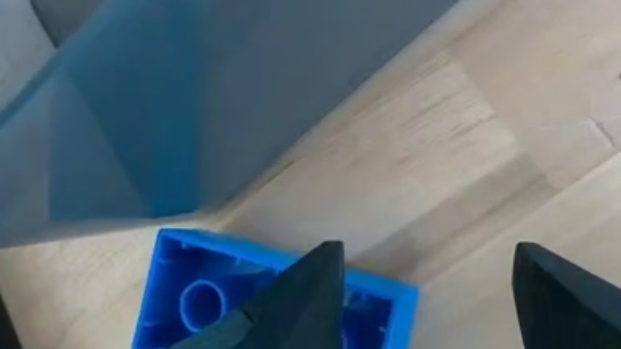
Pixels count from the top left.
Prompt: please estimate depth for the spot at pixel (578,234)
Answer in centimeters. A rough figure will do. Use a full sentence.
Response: The camera sees the spot at pixel (578,234) at a depth of 14cm.

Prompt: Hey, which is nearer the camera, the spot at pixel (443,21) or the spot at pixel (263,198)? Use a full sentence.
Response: Checking the spot at pixel (443,21) against the spot at pixel (263,198), the one with less depth is the spot at pixel (443,21).

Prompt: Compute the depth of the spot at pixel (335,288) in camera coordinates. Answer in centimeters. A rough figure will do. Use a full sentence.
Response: As far as I can tell, the spot at pixel (335,288) is 10cm from the camera.

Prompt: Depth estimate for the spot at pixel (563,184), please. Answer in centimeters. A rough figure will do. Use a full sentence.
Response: The spot at pixel (563,184) lies at roughly 14cm from the camera.

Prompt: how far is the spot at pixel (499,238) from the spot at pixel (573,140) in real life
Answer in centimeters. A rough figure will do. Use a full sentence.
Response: Measured in 3D, the distance from the spot at pixel (573,140) to the spot at pixel (499,238) is 4cm.

